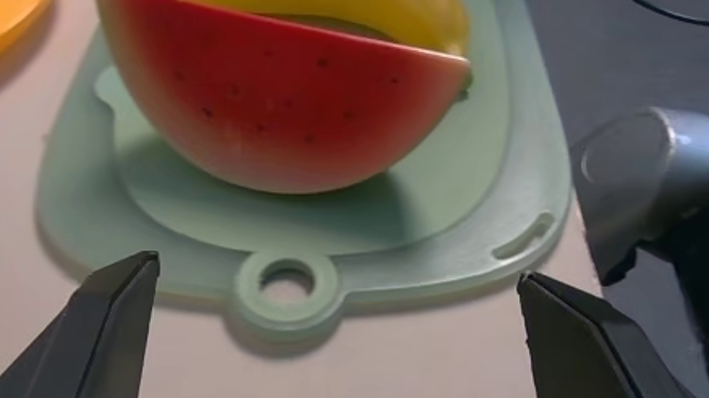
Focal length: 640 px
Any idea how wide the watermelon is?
around 2.3 inches

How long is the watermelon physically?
around 4.3 inches

